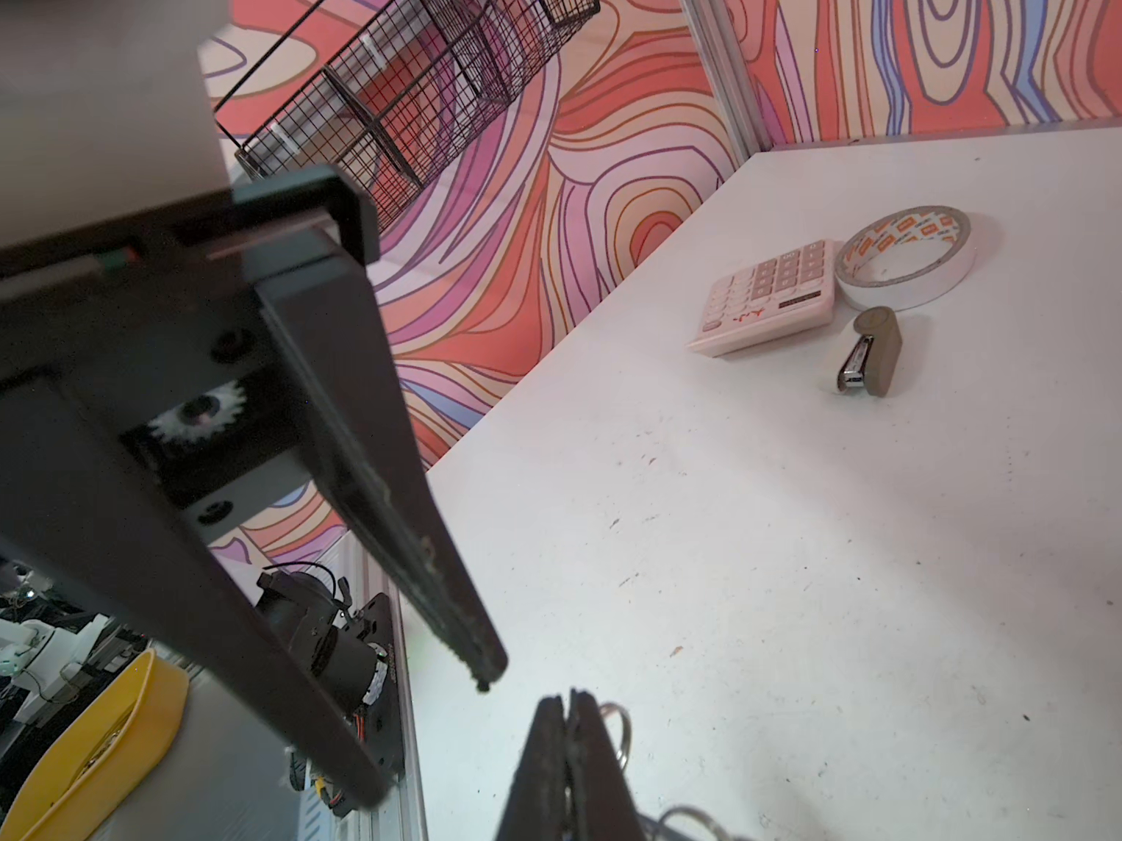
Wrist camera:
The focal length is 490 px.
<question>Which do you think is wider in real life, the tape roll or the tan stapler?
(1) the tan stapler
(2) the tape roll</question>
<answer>(2)</answer>
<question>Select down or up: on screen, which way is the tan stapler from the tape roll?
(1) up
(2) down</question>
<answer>(2)</answer>
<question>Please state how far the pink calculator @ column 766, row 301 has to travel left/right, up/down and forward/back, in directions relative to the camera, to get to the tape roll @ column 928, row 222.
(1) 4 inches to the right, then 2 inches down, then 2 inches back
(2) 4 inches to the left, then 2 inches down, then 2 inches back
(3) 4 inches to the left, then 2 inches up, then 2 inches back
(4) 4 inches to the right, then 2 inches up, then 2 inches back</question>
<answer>(4)</answer>
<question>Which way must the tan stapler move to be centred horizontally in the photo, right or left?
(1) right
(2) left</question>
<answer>(2)</answer>
